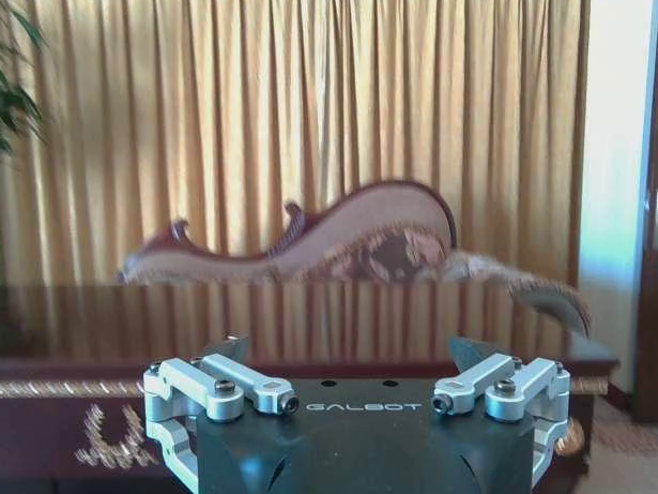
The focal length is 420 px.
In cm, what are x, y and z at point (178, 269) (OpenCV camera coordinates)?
(-72.1, 10.7, 199.9)

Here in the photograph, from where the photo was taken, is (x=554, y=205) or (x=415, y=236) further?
(x=554, y=205)

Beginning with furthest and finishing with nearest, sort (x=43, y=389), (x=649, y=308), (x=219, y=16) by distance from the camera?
(x=219, y=16), (x=649, y=308), (x=43, y=389)

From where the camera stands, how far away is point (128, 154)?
8.457ft

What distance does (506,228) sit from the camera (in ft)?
8.60

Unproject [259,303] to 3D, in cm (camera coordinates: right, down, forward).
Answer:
(-12.3, 10.0, 74.1)

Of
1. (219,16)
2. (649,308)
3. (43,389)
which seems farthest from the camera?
(219,16)

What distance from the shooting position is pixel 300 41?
2.49 meters

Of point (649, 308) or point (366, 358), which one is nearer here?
point (366, 358)

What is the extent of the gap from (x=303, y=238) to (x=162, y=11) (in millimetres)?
1660

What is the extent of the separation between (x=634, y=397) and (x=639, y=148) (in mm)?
1071

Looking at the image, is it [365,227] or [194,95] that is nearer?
[365,227]

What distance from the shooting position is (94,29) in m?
2.48

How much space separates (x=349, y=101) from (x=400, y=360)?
230.5 centimetres

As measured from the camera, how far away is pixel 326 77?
8.231 feet

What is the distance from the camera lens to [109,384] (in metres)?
0.49

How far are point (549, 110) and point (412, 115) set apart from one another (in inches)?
33.49

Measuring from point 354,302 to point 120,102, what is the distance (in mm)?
2433

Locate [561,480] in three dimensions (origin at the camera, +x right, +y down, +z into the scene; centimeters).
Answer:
(28.9, 29.1, 51.6)

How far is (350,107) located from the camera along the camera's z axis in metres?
2.56

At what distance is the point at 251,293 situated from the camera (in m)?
0.82

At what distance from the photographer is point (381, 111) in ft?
8.48

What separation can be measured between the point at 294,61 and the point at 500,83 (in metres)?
1.26
